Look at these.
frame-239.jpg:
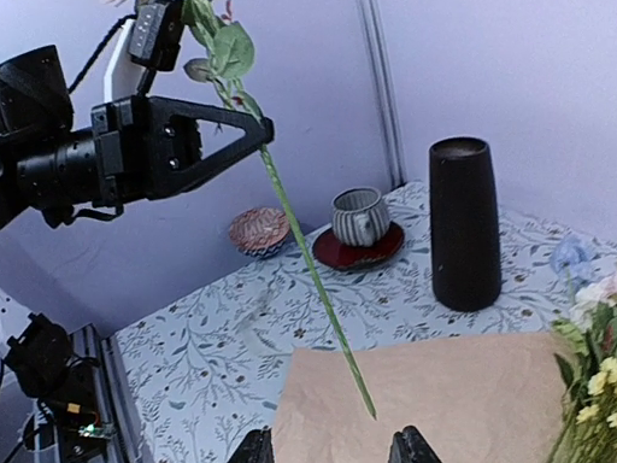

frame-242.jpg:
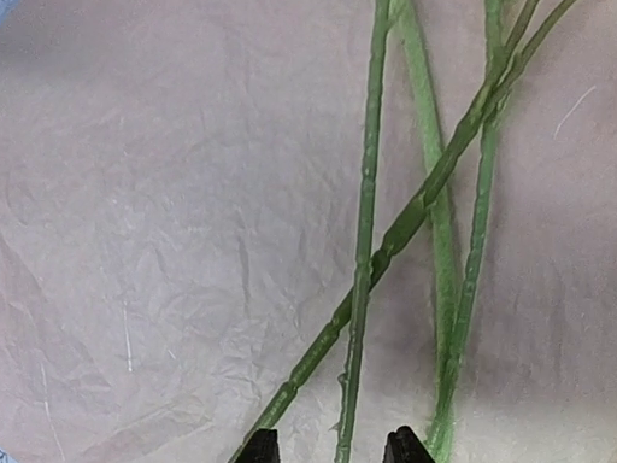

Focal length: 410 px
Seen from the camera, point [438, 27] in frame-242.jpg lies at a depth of 5.5 in.
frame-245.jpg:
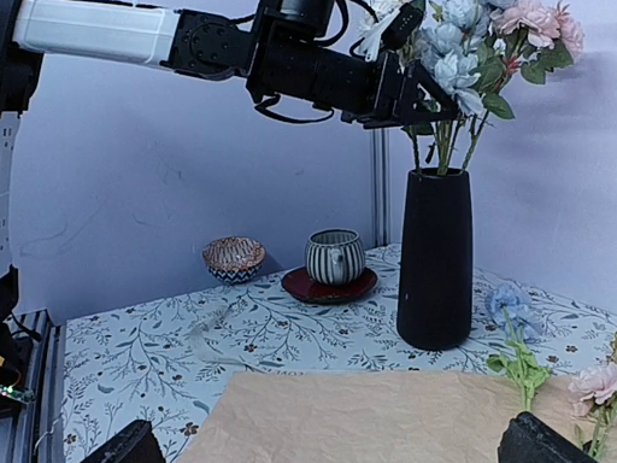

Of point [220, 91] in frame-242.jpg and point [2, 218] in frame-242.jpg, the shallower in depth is point [220, 91] in frame-242.jpg.
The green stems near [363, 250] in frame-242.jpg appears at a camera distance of 5.6 in.
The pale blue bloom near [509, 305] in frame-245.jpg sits 19.1 in from the camera.
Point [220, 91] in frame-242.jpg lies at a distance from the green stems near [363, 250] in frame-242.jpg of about 3.4 in.
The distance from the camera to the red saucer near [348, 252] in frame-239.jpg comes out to 26.7 in.
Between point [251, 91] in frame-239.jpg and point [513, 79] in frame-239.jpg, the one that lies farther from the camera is point [251, 91] in frame-239.jpg.
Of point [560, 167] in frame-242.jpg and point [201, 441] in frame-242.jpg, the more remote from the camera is point [201, 441] in frame-242.jpg.
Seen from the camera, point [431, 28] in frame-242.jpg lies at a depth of 5.5 in.
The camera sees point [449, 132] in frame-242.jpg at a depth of 5.4 in.
